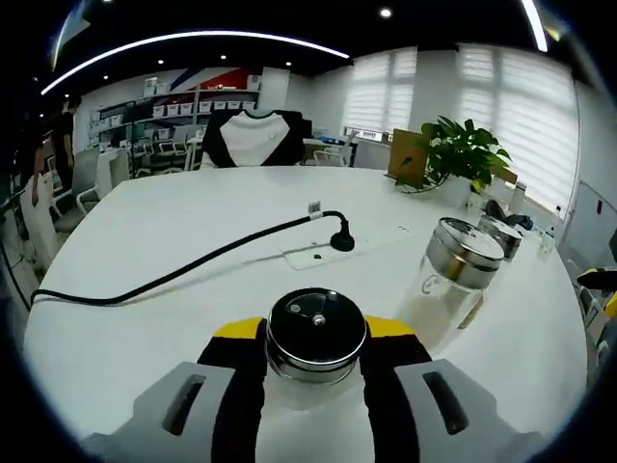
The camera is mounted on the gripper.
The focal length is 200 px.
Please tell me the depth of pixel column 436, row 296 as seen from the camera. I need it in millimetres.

about 107mm

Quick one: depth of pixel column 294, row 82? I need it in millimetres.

about 4295mm

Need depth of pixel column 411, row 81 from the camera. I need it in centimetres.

about 218.0cm

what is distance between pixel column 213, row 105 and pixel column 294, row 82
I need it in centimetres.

about 219.8cm

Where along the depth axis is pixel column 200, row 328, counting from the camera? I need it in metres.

about 0.146m

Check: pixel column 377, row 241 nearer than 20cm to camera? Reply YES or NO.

NO

